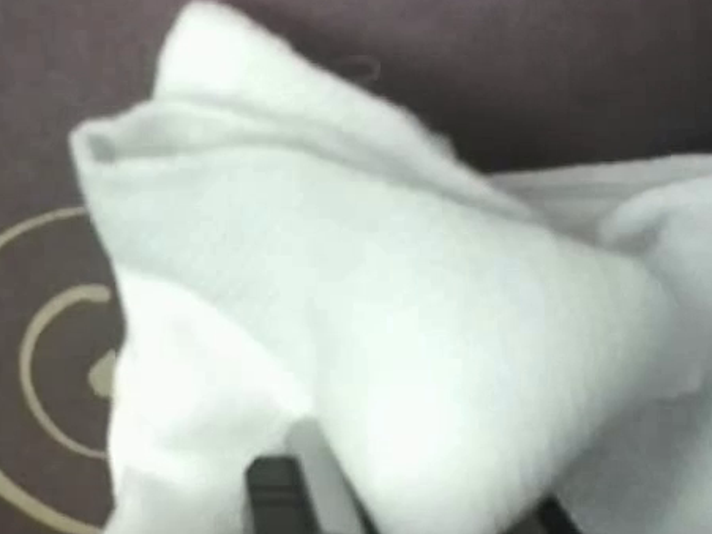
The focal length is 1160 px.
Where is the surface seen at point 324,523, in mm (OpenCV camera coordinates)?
(-4, 31, 138)

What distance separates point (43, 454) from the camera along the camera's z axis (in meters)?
0.19

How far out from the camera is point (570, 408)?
0.481ft

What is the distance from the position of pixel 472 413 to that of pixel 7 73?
0.301 feet

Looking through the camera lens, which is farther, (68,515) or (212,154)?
(68,515)

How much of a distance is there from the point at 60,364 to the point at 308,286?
0.05 m

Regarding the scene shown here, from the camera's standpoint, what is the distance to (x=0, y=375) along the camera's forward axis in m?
0.19

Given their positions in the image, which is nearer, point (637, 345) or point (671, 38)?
point (637, 345)

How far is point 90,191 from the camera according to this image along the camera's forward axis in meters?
0.17

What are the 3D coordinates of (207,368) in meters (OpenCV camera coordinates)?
(-0.022, 0.015, 0.167)

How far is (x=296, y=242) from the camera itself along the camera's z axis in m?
0.16

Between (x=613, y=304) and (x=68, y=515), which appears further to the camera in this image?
(x=68, y=515)

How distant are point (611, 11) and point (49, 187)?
8.7cm

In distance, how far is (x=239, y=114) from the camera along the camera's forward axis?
167 millimetres

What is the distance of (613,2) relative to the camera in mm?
173

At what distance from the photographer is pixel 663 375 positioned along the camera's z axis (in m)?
0.16

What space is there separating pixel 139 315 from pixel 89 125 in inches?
1.15

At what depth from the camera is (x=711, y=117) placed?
0.573ft

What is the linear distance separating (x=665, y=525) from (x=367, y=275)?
5.5 cm

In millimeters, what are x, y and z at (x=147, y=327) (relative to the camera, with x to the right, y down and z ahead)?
(-31, 9, 170)

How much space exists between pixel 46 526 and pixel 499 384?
90 millimetres
